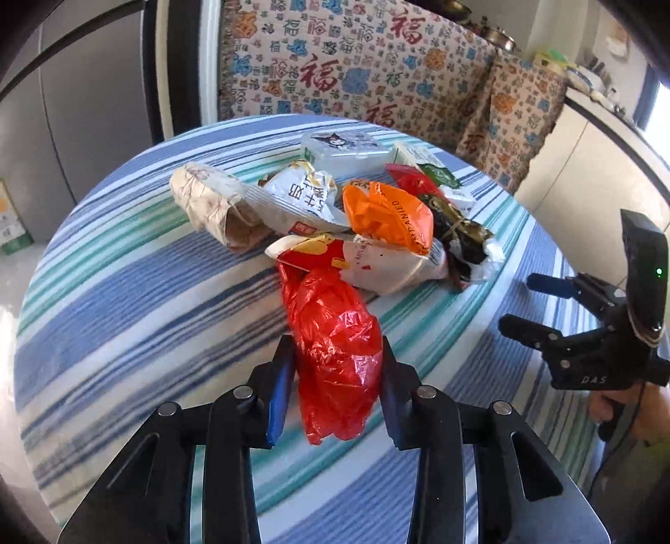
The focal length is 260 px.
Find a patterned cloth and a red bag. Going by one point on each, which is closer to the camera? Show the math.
Patterned cloth: pixel (387, 63), depth ≈ 57.0 cm
Red bag: pixel (336, 335), depth ≈ 9.8 cm
Compare the depths: 9.8 < 57.0
Closer: red bag
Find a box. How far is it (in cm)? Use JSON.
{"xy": [345, 153], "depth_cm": 23.2}
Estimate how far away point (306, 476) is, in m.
0.097
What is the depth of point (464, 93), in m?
0.676
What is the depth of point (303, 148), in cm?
24.5
